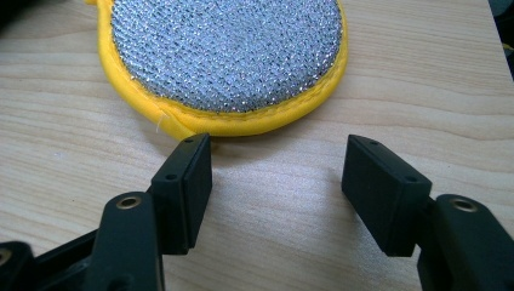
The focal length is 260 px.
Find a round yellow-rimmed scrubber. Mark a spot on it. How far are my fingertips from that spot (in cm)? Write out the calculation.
Where the fingertips would meet: pixel (277, 160), depth ≈ 11.2 cm
Round yellow-rimmed scrubber: pixel (223, 67), depth ≈ 11.0 cm
Ahead = object depth − fingertip depth = 11.0 − 11.2 = -0.2 cm
Right of the fingertips ≈ -2.3 cm
Down from the fingertips ≈ -3.9 cm
Distance = √(ahead² + right² + down²) = √((-0.2)² + (-2.3)² + (-3.9)²) = 4.5 cm
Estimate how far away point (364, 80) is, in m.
0.14
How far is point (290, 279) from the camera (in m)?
0.10
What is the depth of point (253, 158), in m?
0.12
